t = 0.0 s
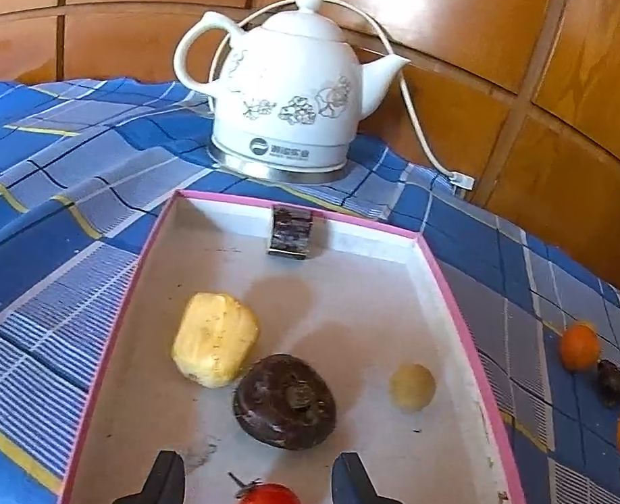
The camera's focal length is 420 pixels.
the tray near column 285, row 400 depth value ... 16.4 centimeters.
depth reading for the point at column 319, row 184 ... 42.4 centimeters.
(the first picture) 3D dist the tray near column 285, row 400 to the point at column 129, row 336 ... 8.5 centimeters.
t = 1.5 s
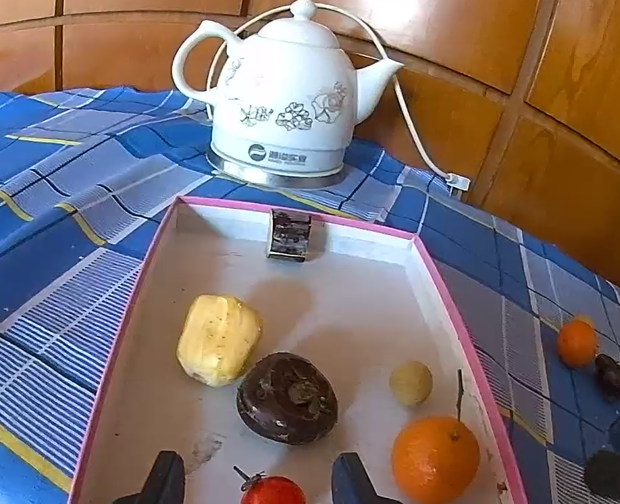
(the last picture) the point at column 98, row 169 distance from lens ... 37.2 centimeters.
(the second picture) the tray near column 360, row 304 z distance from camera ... 27.8 centimeters.
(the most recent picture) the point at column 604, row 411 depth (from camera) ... 27.1 centimeters.
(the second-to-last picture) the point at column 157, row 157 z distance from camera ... 38.9 centimeters.
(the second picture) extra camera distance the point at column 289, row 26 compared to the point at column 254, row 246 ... 7.2 centimeters.
